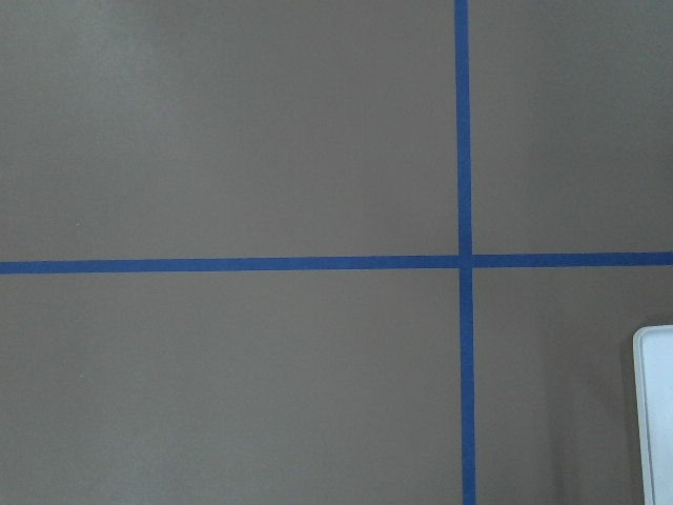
the camera and pixel [159, 68] less than 25 cm apart? Nope
Kindly provide the distance between pixel [159, 68] and pixel [346, 29]. Reply in plain English. roughly 15.3 cm
Estimate the camera's range to pixel [532, 438]. Reply in plain English. Around 36.8 cm.
At what distance from the camera does pixel [37, 219] appear? Reply in plain English. Depth: 40.1 cm.
Give me the direct distance from pixel [49, 236] to pixel [481, 324]. Reply in plain English. I'd say 35.2 cm.
